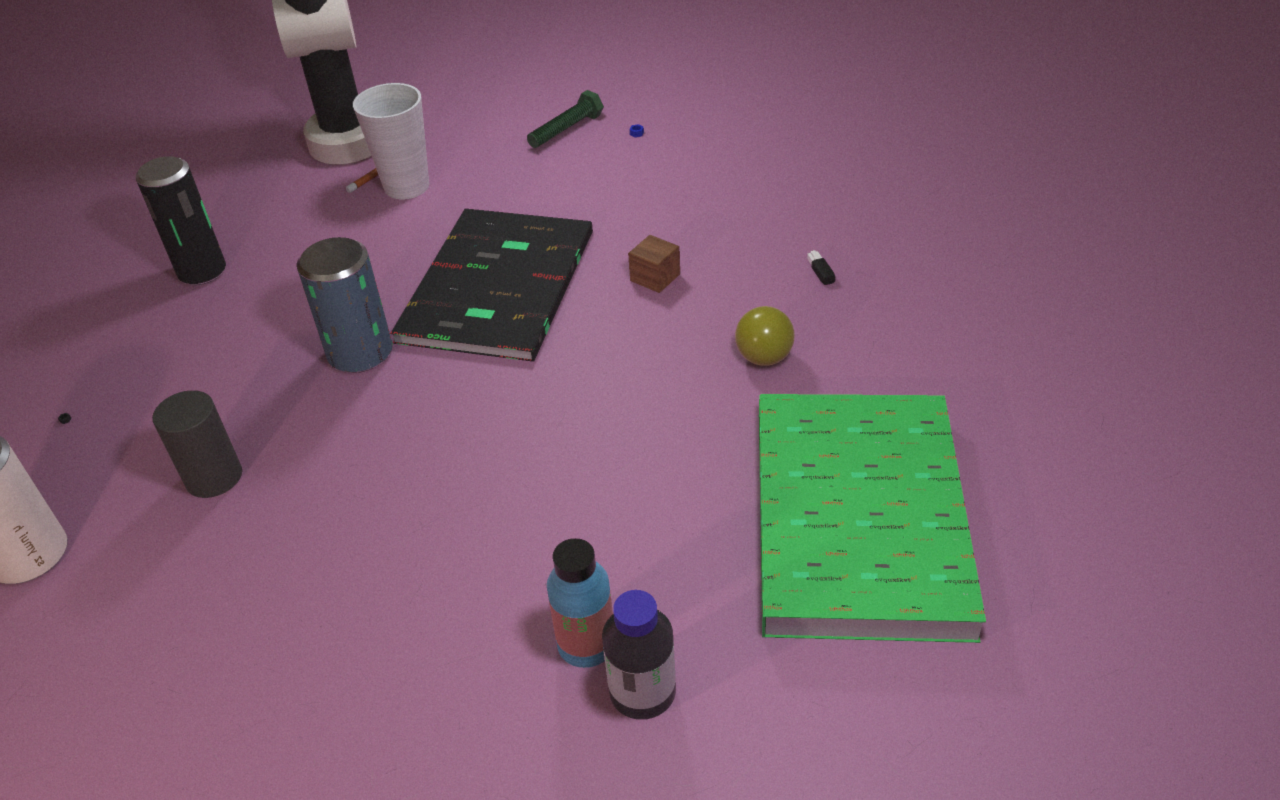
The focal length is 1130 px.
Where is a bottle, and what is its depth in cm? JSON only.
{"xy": [579, 603], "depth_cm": 81.0}
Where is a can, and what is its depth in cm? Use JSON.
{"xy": [181, 220], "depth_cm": 117.2}
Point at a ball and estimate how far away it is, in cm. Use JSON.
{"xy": [764, 335], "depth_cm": 105.6}
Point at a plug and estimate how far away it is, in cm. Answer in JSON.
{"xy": [821, 268], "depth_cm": 118.0}
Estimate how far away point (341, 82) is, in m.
1.340
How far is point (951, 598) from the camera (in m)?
0.859
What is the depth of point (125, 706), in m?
0.861
